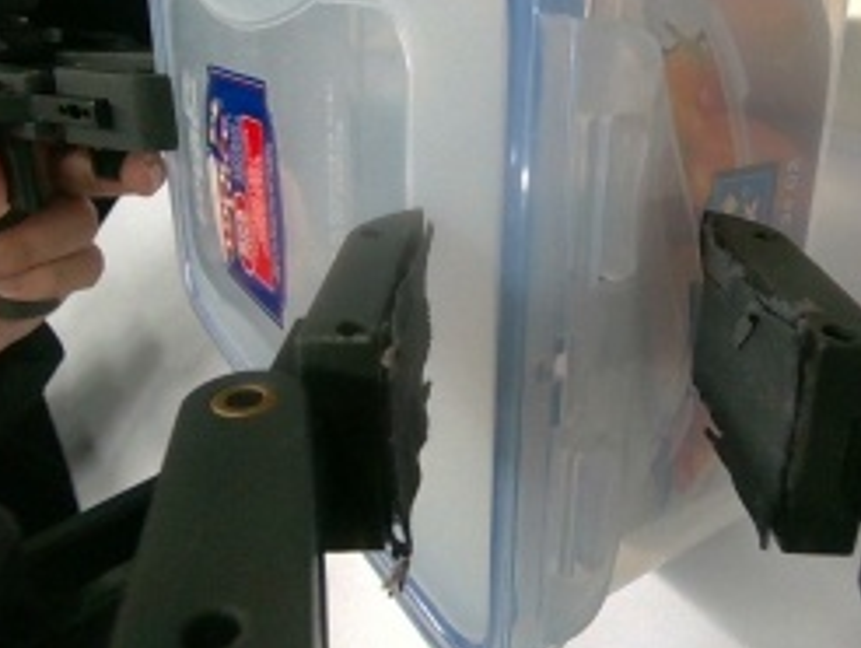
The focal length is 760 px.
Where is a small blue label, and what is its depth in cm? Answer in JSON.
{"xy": [243, 131], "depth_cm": 18.8}
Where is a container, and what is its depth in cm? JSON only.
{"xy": [495, 40], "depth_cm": 8.4}
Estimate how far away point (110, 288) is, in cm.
49.5
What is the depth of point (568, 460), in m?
0.093
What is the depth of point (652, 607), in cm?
17.2
